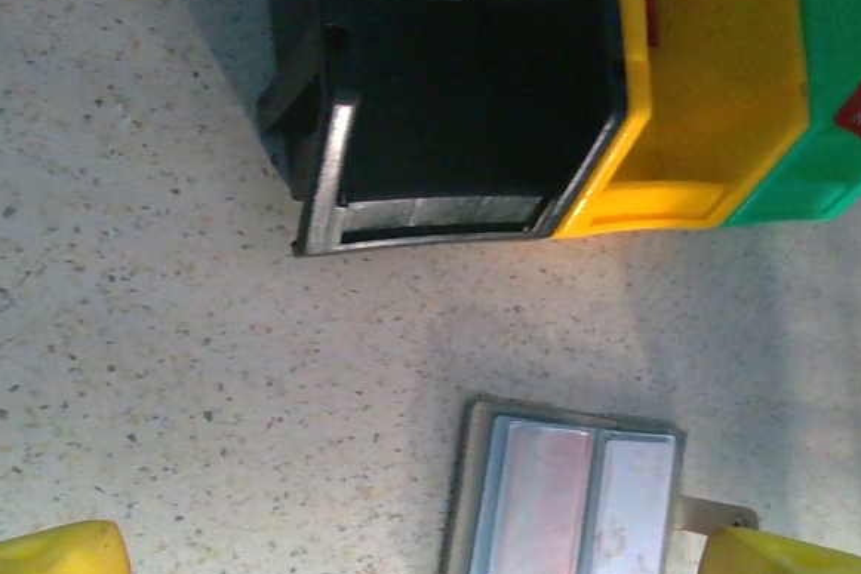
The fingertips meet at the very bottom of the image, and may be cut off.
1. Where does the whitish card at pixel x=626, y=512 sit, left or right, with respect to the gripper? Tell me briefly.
Right.
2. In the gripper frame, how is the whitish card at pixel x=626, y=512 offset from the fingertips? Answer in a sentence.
Move the gripper 11.8cm to the right, 15.2cm down and 17.4cm forward.
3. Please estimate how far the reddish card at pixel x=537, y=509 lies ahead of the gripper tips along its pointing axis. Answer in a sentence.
I'd say 15.1cm.
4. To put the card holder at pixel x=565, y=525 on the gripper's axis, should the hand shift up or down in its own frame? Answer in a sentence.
In the gripper's frame, the vertical direction toward the card holder at pixel x=565, y=525 is down.
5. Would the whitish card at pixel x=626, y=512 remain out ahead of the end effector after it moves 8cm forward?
Yes.
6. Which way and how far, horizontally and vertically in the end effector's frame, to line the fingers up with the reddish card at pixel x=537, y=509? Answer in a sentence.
To line the gripper up with the reddish card at pixel x=537, y=509 in its own frame, it should move 6.2cm to the right and 12.9cm down.
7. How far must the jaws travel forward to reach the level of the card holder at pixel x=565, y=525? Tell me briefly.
About 15.5cm.
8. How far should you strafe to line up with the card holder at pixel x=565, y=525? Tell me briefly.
About 7.9cm to the right.
